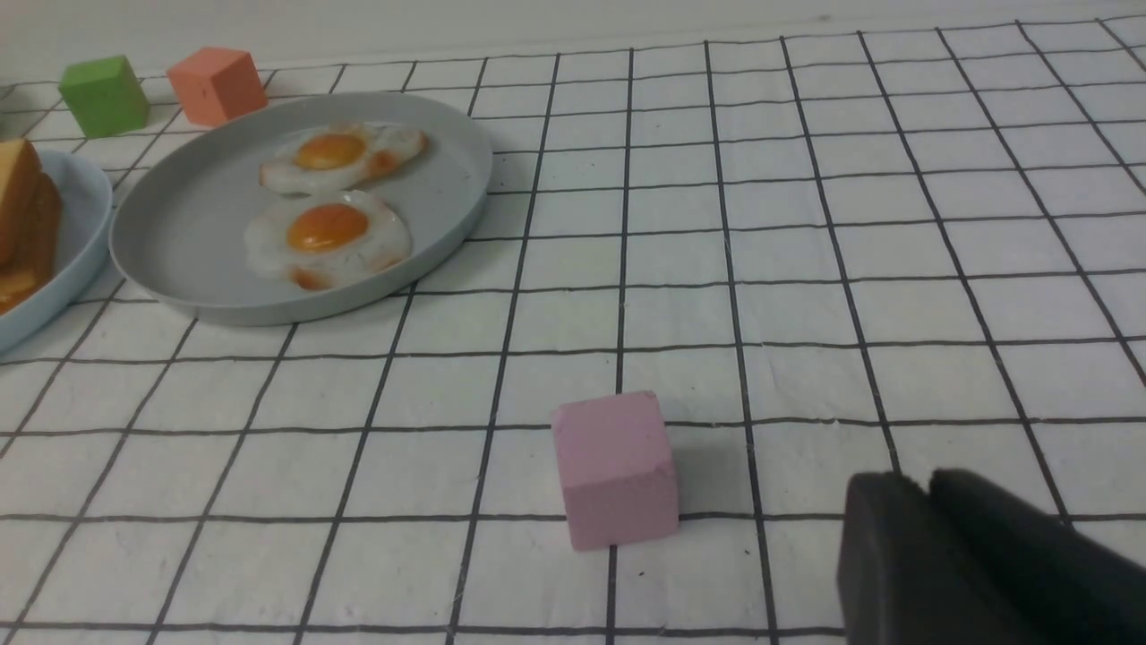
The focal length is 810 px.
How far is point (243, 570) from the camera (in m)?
0.271
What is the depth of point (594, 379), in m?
0.320
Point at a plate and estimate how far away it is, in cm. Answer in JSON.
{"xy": [192, 202], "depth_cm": 43.2}
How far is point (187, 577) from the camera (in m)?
0.272
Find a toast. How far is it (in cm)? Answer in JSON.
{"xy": [21, 168], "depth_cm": 41.0}
